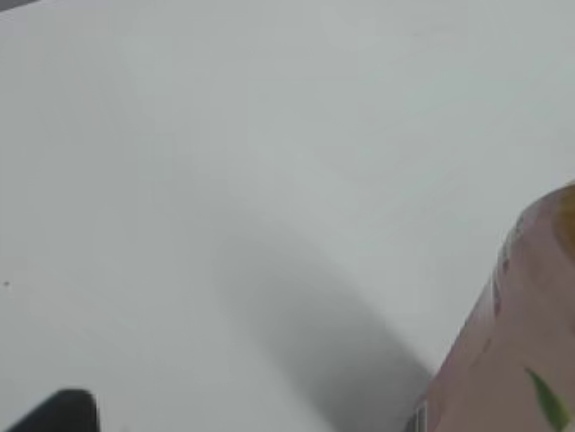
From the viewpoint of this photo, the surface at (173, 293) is four hundred seventeen millimetres away.
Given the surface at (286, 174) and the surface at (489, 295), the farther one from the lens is the surface at (286, 174).
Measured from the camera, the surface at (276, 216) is four hundred sixty-two millimetres away.
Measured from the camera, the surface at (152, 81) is five hundred twenty millimetres away.
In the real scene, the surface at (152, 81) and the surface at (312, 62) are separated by one hundred nine millimetres, point to point.
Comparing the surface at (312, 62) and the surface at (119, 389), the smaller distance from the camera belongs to the surface at (119, 389).
